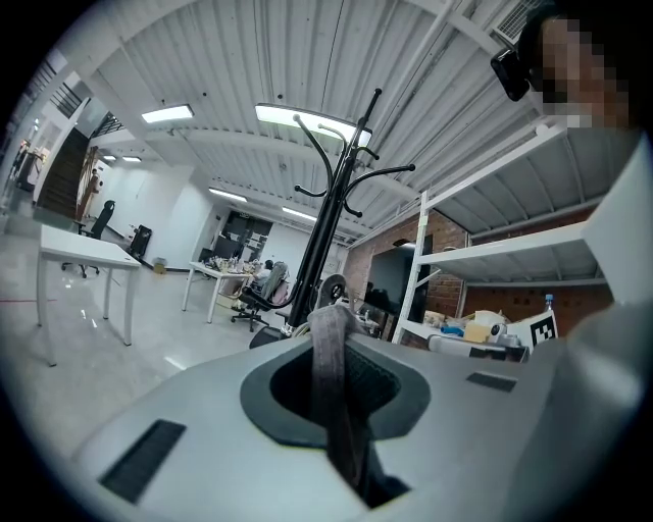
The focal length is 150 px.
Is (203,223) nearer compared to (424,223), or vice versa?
(424,223)

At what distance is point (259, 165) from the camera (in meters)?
2.648

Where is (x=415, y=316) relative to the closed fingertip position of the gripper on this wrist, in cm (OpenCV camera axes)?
(61.7, 35.3, 85.4)

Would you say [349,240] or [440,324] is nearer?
[440,324]

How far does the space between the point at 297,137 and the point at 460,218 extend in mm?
2205

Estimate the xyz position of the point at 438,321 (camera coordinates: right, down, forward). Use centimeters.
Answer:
(66.3, 37.4, 76.7)

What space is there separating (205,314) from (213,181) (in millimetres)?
3618

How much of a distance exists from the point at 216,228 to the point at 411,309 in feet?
18.324

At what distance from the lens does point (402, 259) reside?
1.554 m

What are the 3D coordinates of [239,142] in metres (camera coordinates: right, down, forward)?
(-1.377, -1.839, 1.871)

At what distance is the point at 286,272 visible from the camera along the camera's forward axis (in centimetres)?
244.0

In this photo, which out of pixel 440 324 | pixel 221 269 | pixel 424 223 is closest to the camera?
pixel 440 324

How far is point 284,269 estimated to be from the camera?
7.898ft

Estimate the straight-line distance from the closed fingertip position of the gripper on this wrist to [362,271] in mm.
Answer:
3587

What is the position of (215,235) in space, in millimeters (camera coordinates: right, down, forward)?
(-3628, -793, 4350)

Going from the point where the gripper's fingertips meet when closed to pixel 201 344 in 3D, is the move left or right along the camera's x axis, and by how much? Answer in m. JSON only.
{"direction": "left", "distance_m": 1.437}

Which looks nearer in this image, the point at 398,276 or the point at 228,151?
the point at 398,276

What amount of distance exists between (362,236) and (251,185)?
322.6 centimetres

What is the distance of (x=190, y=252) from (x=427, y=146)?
5648 millimetres

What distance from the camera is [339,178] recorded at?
1.288 feet

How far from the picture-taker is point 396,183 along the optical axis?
2.102m

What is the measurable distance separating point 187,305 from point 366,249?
12.883 feet

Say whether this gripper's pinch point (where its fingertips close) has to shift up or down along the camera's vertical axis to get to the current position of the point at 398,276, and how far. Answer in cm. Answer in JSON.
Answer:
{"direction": "down", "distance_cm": 13.3}

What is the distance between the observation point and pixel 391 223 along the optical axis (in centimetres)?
279.1

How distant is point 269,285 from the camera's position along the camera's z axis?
2.285 meters

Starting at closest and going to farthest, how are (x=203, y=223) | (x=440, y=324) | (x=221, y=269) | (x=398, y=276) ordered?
(x=440, y=324)
(x=398, y=276)
(x=221, y=269)
(x=203, y=223)

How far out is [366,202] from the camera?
2.988 metres
